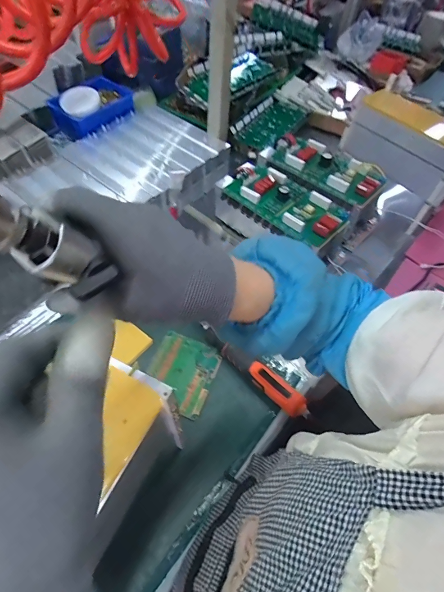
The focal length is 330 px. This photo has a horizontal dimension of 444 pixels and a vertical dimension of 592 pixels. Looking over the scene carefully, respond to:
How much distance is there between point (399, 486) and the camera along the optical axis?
0.696 feet

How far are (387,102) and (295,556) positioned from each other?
0.972m

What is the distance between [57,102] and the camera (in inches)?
35.13

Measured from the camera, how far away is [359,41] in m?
1.315

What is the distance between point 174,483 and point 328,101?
47.99 inches

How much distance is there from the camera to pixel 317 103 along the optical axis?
3.728ft

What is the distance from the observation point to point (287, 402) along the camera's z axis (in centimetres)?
56.8

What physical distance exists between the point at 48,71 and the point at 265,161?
2.267 ft

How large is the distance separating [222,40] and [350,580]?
0.891 meters

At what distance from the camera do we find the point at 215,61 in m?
0.757

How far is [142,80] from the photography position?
1.019m

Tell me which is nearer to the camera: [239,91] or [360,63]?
[239,91]

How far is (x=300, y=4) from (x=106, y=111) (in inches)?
40.70

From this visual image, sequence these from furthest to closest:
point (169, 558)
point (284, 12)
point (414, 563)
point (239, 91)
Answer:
point (284, 12)
point (239, 91)
point (169, 558)
point (414, 563)

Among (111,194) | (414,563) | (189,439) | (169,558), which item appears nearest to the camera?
(414,563)

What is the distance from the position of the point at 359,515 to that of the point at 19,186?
889mm

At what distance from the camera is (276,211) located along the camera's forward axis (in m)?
0.723

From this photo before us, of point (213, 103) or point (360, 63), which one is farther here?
point (360, 63)

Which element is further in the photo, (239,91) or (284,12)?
(284,12)

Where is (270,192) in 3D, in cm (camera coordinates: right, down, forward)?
(10.7, -23.0, 74.1)

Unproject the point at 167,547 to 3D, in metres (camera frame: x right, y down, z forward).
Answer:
(-0.080, 0.367, 0.489)

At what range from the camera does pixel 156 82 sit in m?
1.001

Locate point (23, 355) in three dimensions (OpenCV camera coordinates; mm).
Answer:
(-93, 28, 157)
